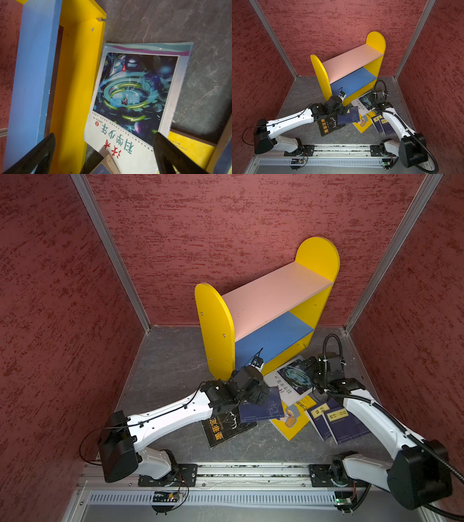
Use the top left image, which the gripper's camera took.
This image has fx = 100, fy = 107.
the white swirl-cover paperback seen at (132, 95) L-R distance from jaws (meters; count right as positive) = 0.066
the white swirl-cover paperback seen at (132, 95) along-axis offset from the jaw tips (meters) = 0.121
